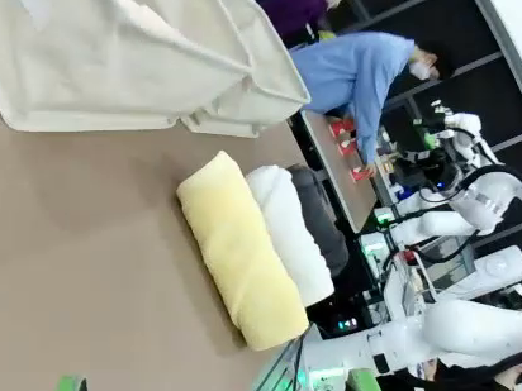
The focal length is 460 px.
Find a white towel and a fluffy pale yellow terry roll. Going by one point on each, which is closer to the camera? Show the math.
White towel: pixel (271, 187), depth ≈ 63.3 cm
Fluffy pale yellow terry roll: pixel (221, 209), depth ≈ 48.9 cm
Comparison: 48.9 < 63.3
Closer: fluffy pale yellow terry roll
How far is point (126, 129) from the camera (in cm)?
48.1
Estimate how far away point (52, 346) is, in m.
0.30
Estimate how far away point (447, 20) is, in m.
3.55
